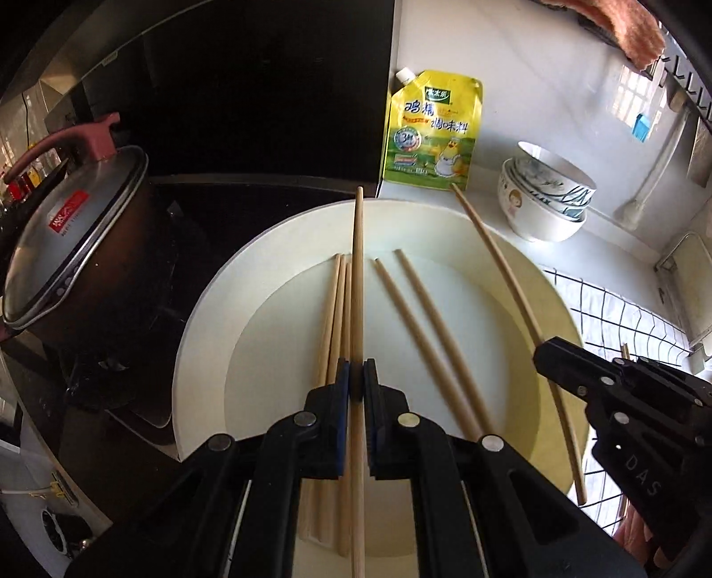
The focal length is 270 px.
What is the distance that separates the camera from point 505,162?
294mm

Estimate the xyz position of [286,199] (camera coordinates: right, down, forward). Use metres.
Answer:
(-0.094, -0.134, 0.346)

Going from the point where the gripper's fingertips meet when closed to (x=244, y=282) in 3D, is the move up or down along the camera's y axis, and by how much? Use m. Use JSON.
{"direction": "up", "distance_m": 0.047}

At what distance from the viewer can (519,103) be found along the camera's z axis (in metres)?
0.252

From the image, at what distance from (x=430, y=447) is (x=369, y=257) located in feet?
0.677

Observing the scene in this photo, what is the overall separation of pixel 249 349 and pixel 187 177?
369 mm

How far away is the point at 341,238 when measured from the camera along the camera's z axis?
0.240 meters

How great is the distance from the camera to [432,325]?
8.80 inches

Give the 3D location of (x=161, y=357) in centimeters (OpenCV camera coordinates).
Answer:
(-18.3, 5.6, 20.5)

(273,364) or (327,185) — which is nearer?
(273,364)

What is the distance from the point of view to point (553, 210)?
0.245 meters

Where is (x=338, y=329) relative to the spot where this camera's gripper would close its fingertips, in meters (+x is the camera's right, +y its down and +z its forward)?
(-0.013, -0.010, 0.085)

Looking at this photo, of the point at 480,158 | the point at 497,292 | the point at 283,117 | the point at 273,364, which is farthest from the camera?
the point at 480,158

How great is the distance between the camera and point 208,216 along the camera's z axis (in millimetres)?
329

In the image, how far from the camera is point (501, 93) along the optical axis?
25.0 centimetres

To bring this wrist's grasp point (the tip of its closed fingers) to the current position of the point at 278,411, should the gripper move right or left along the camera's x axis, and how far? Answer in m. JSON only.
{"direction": "left", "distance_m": 0.056}

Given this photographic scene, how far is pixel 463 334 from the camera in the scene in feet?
0.721

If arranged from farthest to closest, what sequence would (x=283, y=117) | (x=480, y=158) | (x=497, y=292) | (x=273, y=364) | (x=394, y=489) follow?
(x=480, y=158) > (x=283, y=117) > (x=497, y=292) > (x=273, y=364) > (x=394, y=489)

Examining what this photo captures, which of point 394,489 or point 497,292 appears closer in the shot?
point 394,489

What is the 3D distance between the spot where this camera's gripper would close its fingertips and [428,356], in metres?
0.097

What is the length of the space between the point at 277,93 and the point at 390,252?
24.1cm

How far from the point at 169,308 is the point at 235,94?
0.914 feet

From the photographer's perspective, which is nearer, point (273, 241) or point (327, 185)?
point (273, 241)

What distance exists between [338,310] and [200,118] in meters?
0.348

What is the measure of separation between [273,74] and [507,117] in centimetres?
31.4

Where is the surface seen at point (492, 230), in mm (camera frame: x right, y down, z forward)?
(118, -58, 209)

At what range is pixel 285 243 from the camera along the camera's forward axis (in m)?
0.214
